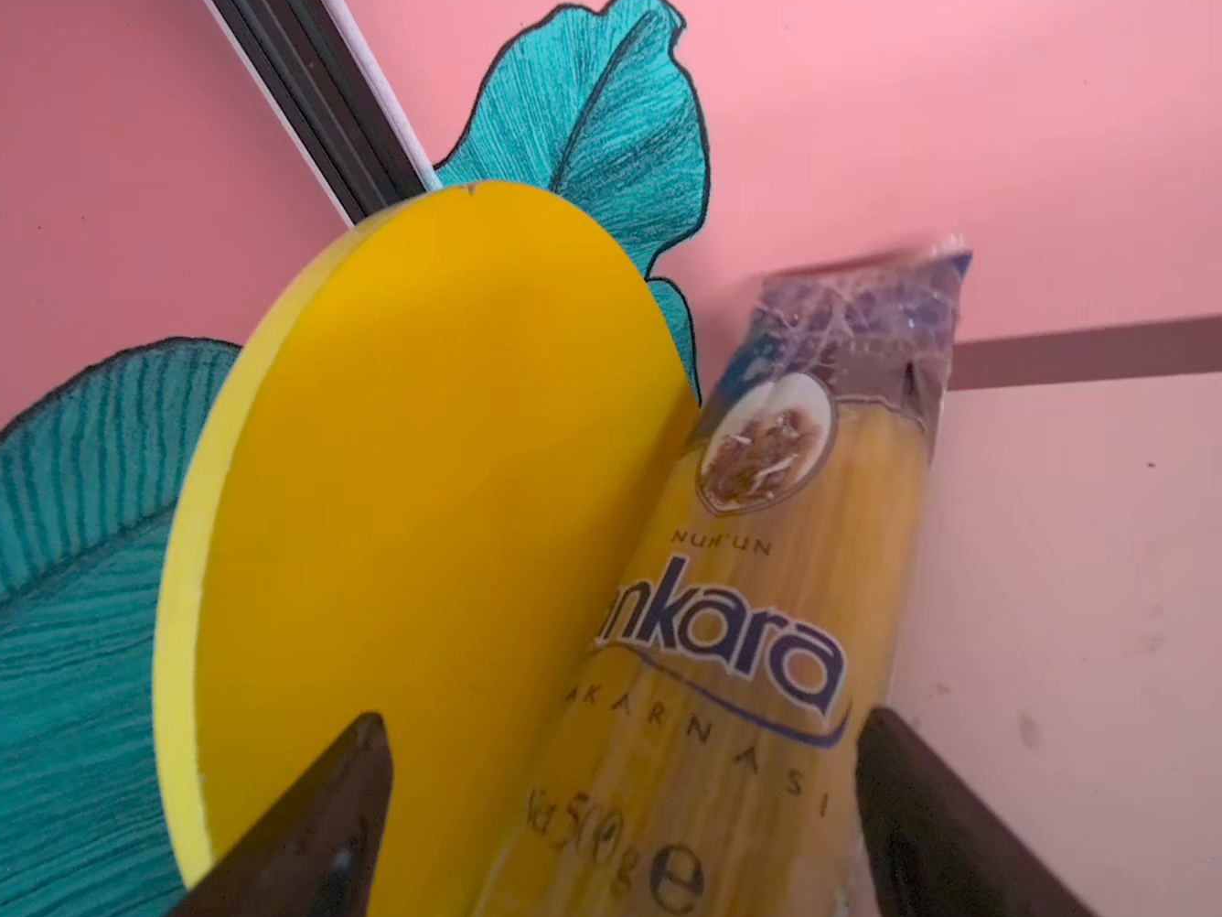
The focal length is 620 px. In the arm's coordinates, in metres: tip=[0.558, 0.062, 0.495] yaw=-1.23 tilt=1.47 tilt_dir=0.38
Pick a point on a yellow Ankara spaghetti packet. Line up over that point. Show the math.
Yellow Ankara spaghetti packet: at (766, 584)
Going straight down, the gripper lands at: (695, 854)
Error right in the picture ≈ 0.025 m
Error up in the picture ≈ 0.049 m
Picture right, in the arm's axes = (cos(yaw), sin(yaw)) = (cos(-1.23), sin(-1.23)) = (0.334, -0.942)
Picture up, in the arm's axes = (-sin(yaw), cos(yaw)) = (0.942, 0.334)
Move = error right * picture right + error up * picture up = 0.025 * (0.334, -0.942) + 0.049 * (0.942, 0.334) = (0.055, -0.007) m
New position = tip + move = (0.558, 0.062) + (0.055, -0.007) = (0.613, 0.055) m
Distance to move = sqrt(0.055^2 + (-0.007)^2) = 0.055 m
Lined up already (within 0.02 m)? 0.055 >= 0.02, so no
